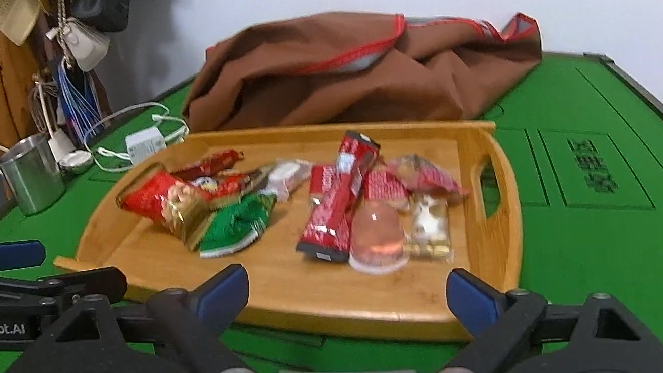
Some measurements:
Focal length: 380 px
Which is more close to camera, the wooden tray at pixel (303, 303) or the long red biscuit bar at pixel (337, 202)? Reply in plain English.

Comparing the wooden tray at pixel (303, 303) and the long red biscuit bar at pixel (337, 202), the smaller distance from the camera belongs to the wooden tray.

Which is more close to camera, the red peanut bag at pixel (162, 204) or the pink jelly cup at pixel (378, 238)? Reply in plain English.

Comparing the red peanut bag at pixel (162, 204) and the pink jelly cup at pixel (378, 238), the smaller distance from the camera belongs to the pink jelly cup.

Which is more close to camera, the green packet at pixel (232, 224) or the steel cup at pixel (33, 174)? Reply in plain English.

Comparing the green packet at pixel (232, 224) and the steel cup at pixel (33, 174), the smaller distance from the camera belongs to the green packet.

Is the green packet at pixel (232, 224) small enough across to fit a 90mm opening?

yes

Estimate how far from the lens the brown cloth bag at pixel (364, 75) is. [mm] A rough figure will do. Reply in plain English.

Measured from the camera, the brown cloth bag at pixel (364, 75) is 395mm away.

